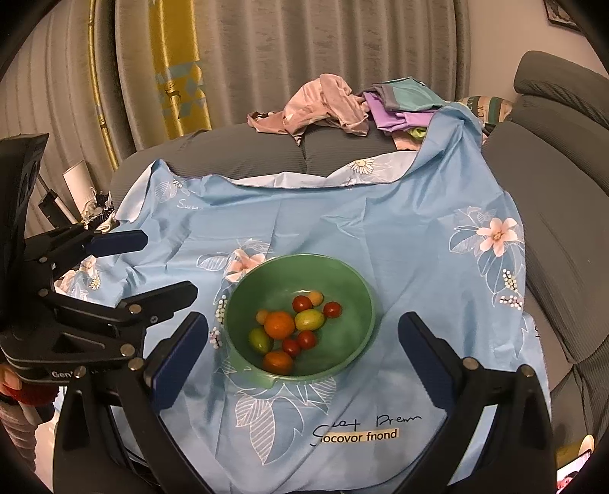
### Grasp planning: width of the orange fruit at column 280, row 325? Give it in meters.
About 0.047 meters.

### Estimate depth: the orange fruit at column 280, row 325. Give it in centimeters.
Estimated at 32.6 centimeters.

